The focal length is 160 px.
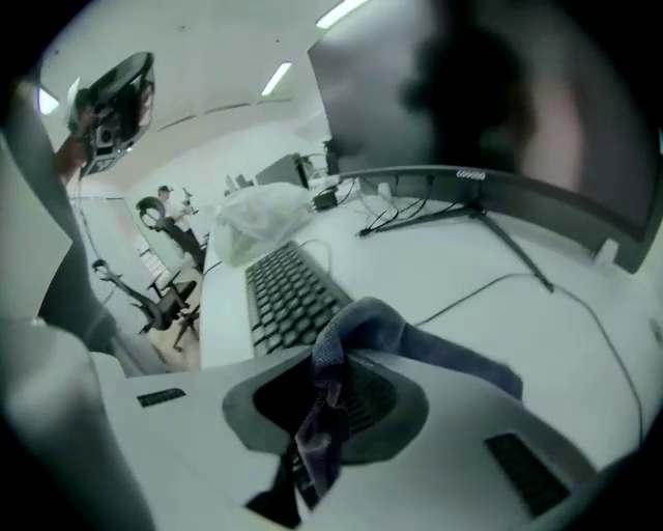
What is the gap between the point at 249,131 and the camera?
292.2 cm

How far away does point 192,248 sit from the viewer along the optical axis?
605 mm

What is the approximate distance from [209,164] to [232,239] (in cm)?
409.6

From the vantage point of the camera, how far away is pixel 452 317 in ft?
0.475

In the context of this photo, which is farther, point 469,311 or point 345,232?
point 345,232

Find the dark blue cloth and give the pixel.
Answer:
(436,348)

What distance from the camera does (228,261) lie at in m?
0.385

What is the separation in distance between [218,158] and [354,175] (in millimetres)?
4287

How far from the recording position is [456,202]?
0.298 meters

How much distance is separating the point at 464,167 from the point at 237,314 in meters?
0.439

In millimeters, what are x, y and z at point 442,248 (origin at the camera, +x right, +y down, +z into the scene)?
(185, -32, 227)

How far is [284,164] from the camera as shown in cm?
76.6

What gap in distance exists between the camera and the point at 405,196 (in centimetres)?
40.4

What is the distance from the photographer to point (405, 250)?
0.828 ft

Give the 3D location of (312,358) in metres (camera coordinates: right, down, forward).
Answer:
(-0.012, 0.055, 0.088)

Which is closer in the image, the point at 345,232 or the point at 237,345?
the point at 237,345

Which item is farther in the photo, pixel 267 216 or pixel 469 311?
pixel 267 216

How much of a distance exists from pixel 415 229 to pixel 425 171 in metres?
0.112
